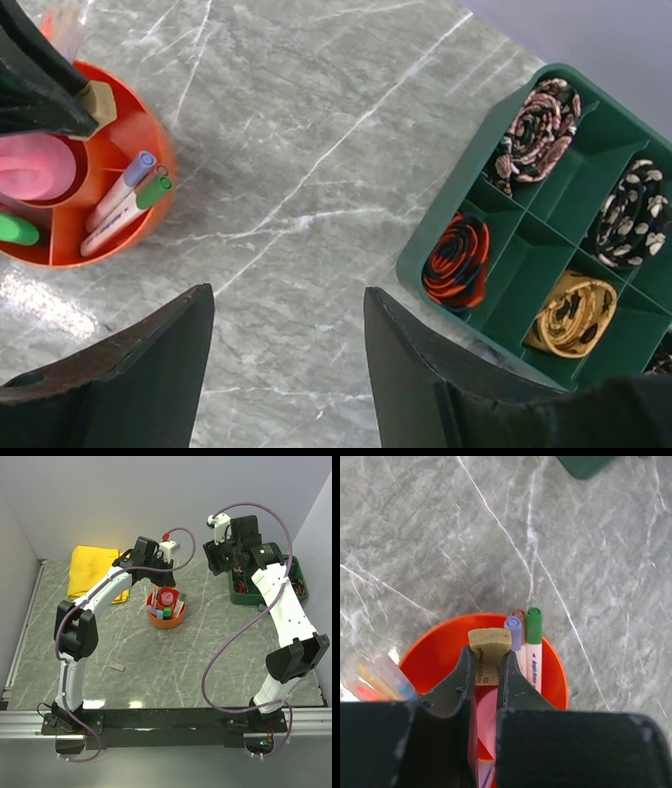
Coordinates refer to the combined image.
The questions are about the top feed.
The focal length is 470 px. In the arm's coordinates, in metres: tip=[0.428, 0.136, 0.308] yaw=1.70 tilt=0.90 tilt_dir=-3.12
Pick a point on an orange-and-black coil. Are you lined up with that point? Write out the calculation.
Orange-and-black coil: pixel (457, 259)
Going straight down, the gripper lands at: (260, 264)
Gap right in the image ≈ 0.176 m
Gap up in the image ≈ 0.004 m
Image right, in the arm's axes = (cos(yaw), sin(yaw)) = (cos(1.70), sin(1.70)) = (-0.129, 0.992)
Image up, in the arm's axes = (-sin(yaw), cos(yaw)) = (-0.992, -0.129)
Move = gap right · image right + gap up · image up = 0.176 · (-0.129, 0.992) + 0.004 · (-0.992, -0.129) = (-0.027, 0.174) m
Target = tip + move = (0.428, 0.136) + (-0.027, 0.174) = (0.401, 0.310) m
Distance to move = √((-0.027)² + 0.174²) = 0.176 m
Lined up (within 0.02 m)? 0.176 ≥ 0.02, so no
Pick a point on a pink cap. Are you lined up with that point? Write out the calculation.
Pink cap: pixel (29, 166)
Going straight down, the gripper lands at: (260, 264)
Gap right in the image ≈ -0.138 m
Gap up in the image ≈ 0.062 m
Image right, in the arm's axes = (cos(yaw), sin(yaw)) = (cos(1.70), sin(1.70)) = (-0.129, 0.992)
Image up, in the arm's axes = (-sin(yaw), cos(yaw)) = (-0.992, -0.129)
Move = gap right · image right + gap up · image up = -0.138 · (-0.129, 0.992) + 0.062 · (-0.992, -0.129) = (-0.044, -0.145) m
Target = tip + move = (0.428, 0.136) + (-0.044, -0.145) = (0.384, -0.009) m
Distance to move = √((-0.044)² + (-0.145)²) = 0.152 m
Lined up (within 0.02 m)? 0.152 ≥ 0.02, so no
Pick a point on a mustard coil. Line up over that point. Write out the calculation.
Mustard coil: pixel (569, 314)
Going straight down, the gripper lands at: (260, 264)
Gap right in the image ≈ 0.287 m
Gap up in the image ≈ -0.048 m
Image right, in the arm's axes = (cos(yaw), sin(yaw)) = (cos(1.70), sin(1.70)) = (-0.129, 0.992)
Image up, in the arm's axes = (-sin(yaw), cos(yaw)) = (-0.992, -0.129)
Move = gap right · image right + gap up · image up = 0.287 · (-0.129, 0.992) + (-0.048) · (-0.992, -0.129) = (0.011, 0.291) m
Target = tip + move = (0.428, 0.136) + (0.011, 0.291) = (0.439, 0.427) m
Distance to move = √(0.011² + 0.291²) = 0.291 m
Lined up to begin with (within 0.02 m)? 0.291 ≥ 0.02, so no
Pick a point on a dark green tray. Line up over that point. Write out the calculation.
Dark green tray: pixel (524, 270)
Going straight down, the gripper lands at: (260, 264)
Gap right in the image ≈ 0.261 m
Gap up in the image ≈ -0.008 m
Image right, in the arm's axes = (cos(yaw), sin(yaw)) = (cos(1.70), sin(1.70)) = (-0.129, 0.992)
Image up, in the arm's axes = (-sin(yaw), cos(yaw)) = (-0.992, -0.129)
Move = gap right · image right + gap up · image up = 0.261 · (-0.129, 0.992) + (-0.008) · (-0.992, -0.129) = (-0.026, 0.260) m
Target = tip + move = (0.428, 0.136) + (-0.026, 0.260) = (0.402, 0.396) m
Distance to move = √((-0.026)² + 0.260²) = 0.261 m
Lined up to begin with (within 0.02 m)? 0.261 ≥ 0.02, so no
